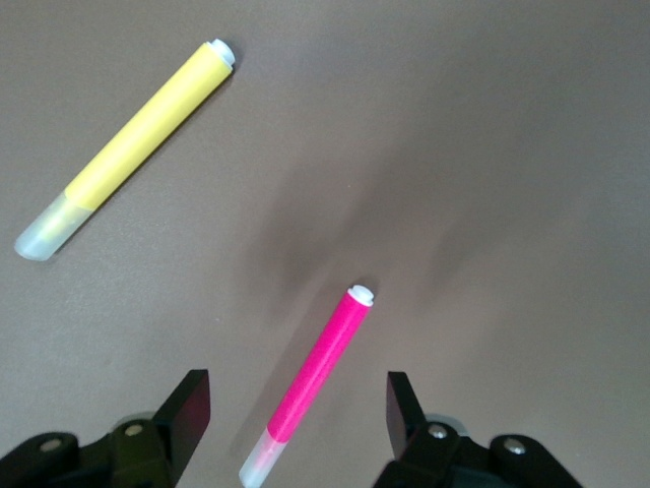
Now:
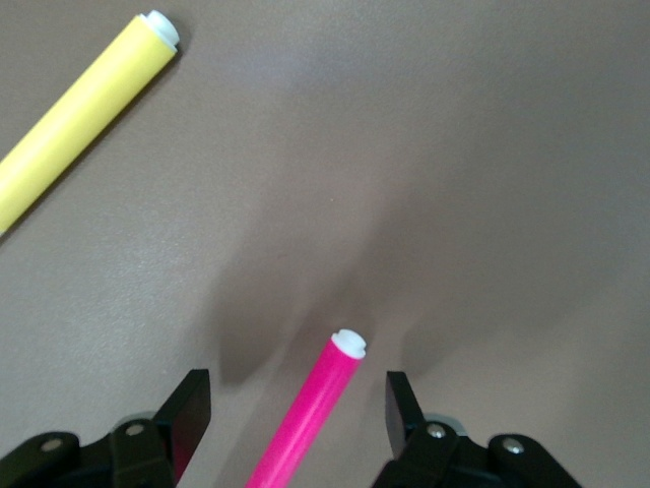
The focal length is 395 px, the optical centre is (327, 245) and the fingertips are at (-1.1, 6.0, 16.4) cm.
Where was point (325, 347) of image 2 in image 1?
[341, 300]
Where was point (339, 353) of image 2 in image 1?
[353, 303]
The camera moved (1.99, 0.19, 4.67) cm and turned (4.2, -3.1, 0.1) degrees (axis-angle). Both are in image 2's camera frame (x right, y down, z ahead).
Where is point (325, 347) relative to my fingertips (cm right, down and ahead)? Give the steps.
Same point in image 1: (341, 300)
Lens distortion: small
With the camera's turn undone = (341, 300) rotated by (-4.2, 3.1, -0.1) degrees = (363, 330)
Parallax in x = 363 - 325 = 38 px
Pixels from centre = 363 - 327 = 36 px
Depth = (focal length * move right - pixels from centre * move ahead) / parallax = (395 * 1.99 - 36 * 4.67) / 38 = (786.05 - 168.12) / 38 = 617.93 / 38 = 16.3 cm
Right of the camera = (x - centre x) * depth / focal length = (325 - 327) * 16.3 / 395 = -0.1 cm
Down from the camera = (y - centre y) * depth / focal length = (347 - 245) * 16.3 / 395 = 4.2 cm
Offset = (right, down, depth) - fingertips = (-0.1, 4.2, 16.3) - (-1.1, 6.0, 16.4) = (1.0, -1.8, -0.1) cm
Between the fingers? maybe
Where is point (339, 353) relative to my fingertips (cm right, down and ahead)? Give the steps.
Same point in image 1: (353, 303)
Lens distortion: small
With the camera's turn undone = (353, 303) rotated by (-4.2, 3.1, -0.1) degrees = (375, 333)
Parallax in x = 375 - 339 = 36 px
Pixels from centre = 375 - 327 = 48 px
Depth = (focal length * move right - pixels from centre * move ahead) / parallax = (395 * 1.99 - 48 * 4.67) / 36 = (786.05 - 224.16) / 36 = 561.89 / 36 = 15.6 cm
Right of the camera = (x - centre x) * depth / focal length = (339 - 327) * 15.6 / 395 = 0.5 cm
Down from the camera = (y - centre y) * depth / focal length = (353 - 245) * 15.6 / 395 = 4.3 cm
Offset = (right, down, depth) - fingertips = (0.5, 4.3, 15.6) - (-1.1, 6.0, 16.4) = (1.6, -1.7, -0.8) cm
Between the fingers? maybe
